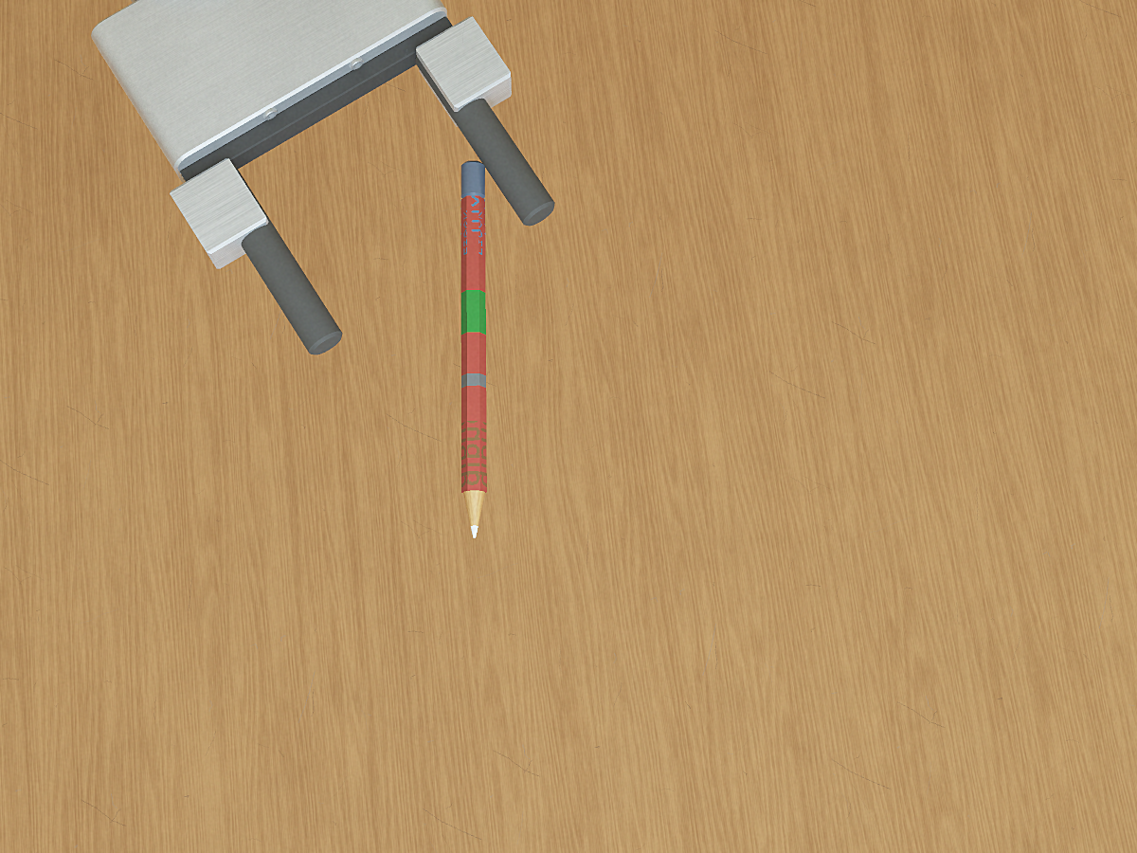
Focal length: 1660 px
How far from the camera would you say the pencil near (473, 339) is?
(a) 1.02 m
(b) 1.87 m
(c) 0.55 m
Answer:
(c) 0.55 m
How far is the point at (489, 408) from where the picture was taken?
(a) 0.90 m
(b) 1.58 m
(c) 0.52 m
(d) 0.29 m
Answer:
(b) 1.58 m
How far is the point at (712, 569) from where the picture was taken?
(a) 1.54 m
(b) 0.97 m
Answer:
(a) 1.54 m
